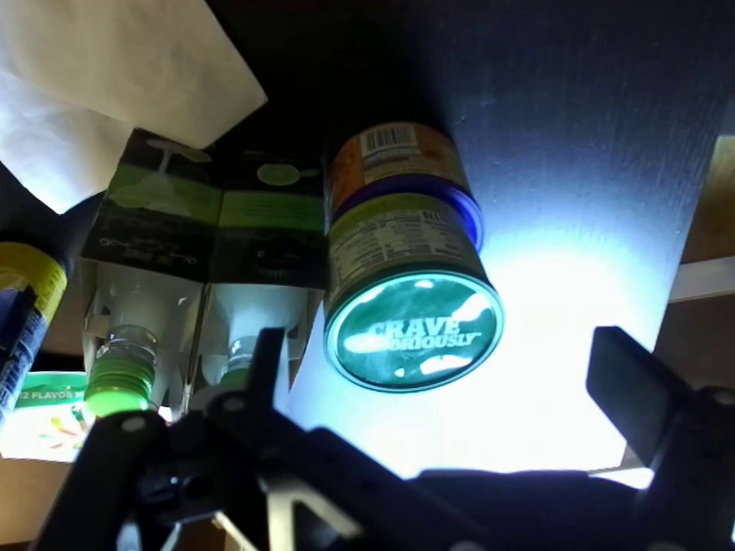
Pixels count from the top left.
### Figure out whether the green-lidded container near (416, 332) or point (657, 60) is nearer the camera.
green-lidded container near (416, 332)

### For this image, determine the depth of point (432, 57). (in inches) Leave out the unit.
12

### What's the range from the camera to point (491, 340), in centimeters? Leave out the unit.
26

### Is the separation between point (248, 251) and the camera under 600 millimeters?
Yes.

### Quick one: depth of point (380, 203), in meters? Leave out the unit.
0.27

